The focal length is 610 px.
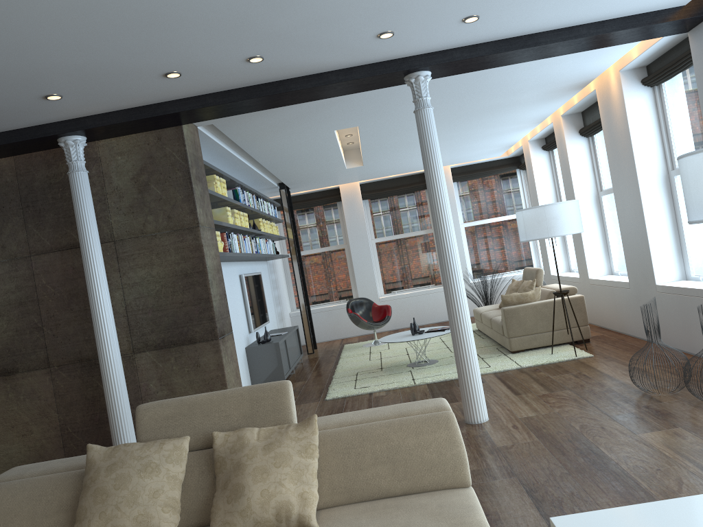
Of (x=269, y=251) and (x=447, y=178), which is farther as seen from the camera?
(x=447, y=178)

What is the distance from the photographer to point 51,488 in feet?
9.54

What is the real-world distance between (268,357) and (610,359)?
4111 mm

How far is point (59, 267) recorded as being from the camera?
17.7 ft

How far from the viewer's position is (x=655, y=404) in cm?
465

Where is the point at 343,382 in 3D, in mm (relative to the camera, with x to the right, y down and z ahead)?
(-98, 1472, 7525)

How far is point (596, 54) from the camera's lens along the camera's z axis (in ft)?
18.7

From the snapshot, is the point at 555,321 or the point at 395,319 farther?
the point at 395,319

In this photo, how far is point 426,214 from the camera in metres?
12.4

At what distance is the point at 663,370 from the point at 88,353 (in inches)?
204

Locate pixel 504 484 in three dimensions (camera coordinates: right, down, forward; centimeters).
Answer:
(91, 132, 365)

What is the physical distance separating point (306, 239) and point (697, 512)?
10.3 meters

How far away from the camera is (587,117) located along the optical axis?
27.5 feet

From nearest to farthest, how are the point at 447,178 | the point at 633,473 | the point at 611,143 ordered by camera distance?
the point at 633,473 < the point at 611,143 < the point at 447,178

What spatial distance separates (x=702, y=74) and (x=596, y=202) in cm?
365

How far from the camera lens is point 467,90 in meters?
6.21

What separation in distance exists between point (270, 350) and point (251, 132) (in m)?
2.93

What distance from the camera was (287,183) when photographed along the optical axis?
1052 cm

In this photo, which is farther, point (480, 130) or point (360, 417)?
point (480, 130)

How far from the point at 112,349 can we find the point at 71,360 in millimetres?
591

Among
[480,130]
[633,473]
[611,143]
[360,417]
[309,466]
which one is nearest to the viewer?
[309,466]

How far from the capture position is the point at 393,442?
282 cm

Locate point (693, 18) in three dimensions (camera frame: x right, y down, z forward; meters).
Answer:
(2.67, -1.92, 4.76)
